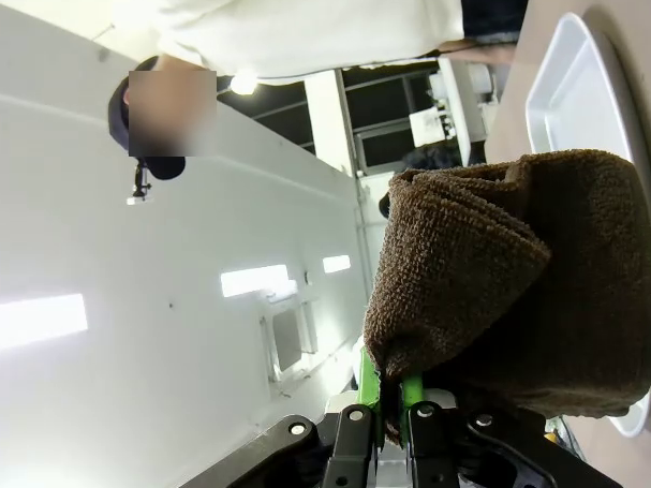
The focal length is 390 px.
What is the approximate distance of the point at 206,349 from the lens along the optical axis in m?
2.398

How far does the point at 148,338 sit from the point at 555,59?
2153 mm

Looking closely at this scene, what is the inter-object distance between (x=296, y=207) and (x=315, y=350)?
59.65 inches

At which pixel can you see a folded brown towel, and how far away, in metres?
[511, 276], 0.102 metres

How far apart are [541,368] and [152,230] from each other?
7.539 ft

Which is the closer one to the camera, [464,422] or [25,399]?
[464,422]

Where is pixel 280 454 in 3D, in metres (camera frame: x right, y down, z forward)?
(-0.011, 0.052, 0.087)

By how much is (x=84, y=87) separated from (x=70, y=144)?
34.6cm

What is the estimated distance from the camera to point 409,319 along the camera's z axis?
0.363 ft

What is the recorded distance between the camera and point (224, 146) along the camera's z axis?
9.968 feet

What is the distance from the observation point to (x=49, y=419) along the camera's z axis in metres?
1.255

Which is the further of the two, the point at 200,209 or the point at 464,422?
the point at 200,209

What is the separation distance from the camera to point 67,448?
4.219ft

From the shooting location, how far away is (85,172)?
5.586 ft

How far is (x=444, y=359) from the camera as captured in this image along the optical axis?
0.112 meters

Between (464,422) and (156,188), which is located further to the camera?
(156,188)

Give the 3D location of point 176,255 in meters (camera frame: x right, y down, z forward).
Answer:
(-0.923, 0.070, 2.308)

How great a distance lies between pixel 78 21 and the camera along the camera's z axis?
2590 mm
